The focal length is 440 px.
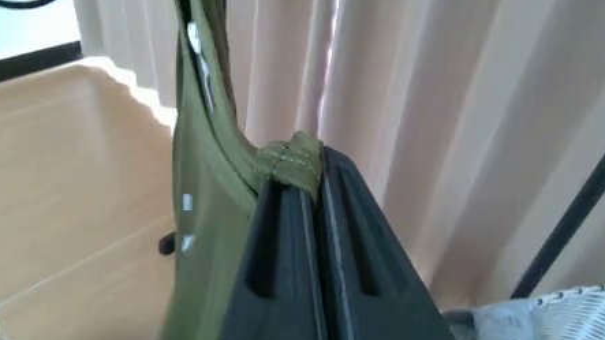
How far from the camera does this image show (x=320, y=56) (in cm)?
96.0

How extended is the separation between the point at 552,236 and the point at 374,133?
1.444ft

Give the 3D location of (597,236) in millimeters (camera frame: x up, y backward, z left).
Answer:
(-112, -762, -492)

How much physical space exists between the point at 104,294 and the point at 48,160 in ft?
1.943

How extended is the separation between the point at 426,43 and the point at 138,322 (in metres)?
0.854

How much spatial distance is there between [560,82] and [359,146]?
41.3cm

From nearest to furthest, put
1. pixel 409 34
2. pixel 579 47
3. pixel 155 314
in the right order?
pixel 579 47 < pixel 409 34 < pixel 155 314

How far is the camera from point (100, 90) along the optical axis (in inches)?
66.74

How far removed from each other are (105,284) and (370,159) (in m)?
0.713

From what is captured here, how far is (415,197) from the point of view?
96.1cm

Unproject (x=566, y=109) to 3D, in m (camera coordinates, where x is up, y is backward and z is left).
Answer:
(0.091, -0.699, -0.402)

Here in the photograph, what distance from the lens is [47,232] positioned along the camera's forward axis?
1.176m

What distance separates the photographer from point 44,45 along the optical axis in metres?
1.838

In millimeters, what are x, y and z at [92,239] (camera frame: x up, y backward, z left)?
(-190, -1167, 571)

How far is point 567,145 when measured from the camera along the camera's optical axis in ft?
2.365

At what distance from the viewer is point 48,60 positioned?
6.044ft

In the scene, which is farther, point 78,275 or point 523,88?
point 78,275

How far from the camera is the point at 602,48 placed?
0.632 metres

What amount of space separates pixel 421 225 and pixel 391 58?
37.7 centimetres

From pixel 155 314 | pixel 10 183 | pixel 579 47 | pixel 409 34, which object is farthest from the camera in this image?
pixel 10 183

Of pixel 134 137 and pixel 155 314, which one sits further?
pixel 134 137

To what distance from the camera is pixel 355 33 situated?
0.864 meters

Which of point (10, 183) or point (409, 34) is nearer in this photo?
point (409, 34)
